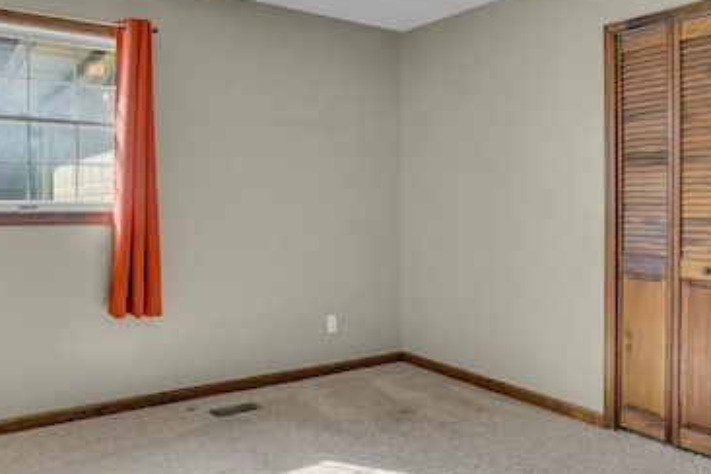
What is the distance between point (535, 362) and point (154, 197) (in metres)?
2.47

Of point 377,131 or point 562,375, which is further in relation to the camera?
point 377,131

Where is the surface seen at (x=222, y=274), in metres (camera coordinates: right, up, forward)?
(-0.85, -0.24, 4.22)

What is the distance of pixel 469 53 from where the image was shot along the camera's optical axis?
440 cm

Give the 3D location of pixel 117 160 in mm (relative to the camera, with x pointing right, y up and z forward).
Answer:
(-1350, 439, 3691)

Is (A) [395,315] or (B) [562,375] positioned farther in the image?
(A) [395,315]

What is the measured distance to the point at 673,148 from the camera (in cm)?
327

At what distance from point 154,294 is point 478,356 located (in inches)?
84.0

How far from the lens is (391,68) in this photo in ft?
16.3

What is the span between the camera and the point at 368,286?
4.93 metres

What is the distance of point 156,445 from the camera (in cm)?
334

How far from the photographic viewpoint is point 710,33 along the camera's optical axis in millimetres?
3107

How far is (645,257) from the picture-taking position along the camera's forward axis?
3442 millimetres

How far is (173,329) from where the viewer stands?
4029 millimetres

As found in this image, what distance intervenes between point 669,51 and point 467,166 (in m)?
1.52

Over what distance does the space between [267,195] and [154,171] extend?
2.82 feet

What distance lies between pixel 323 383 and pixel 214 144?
1.74 meters

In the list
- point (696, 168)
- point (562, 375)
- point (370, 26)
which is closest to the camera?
point (696, 168)

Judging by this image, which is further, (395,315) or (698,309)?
(395,315)

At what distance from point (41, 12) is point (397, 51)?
2.55 m

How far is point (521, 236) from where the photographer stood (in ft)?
13.5

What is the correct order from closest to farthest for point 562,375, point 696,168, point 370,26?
point 696,168 → point 562,375 → point 370,26

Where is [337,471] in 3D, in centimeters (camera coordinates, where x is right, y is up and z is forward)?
(-9, -106, 305)
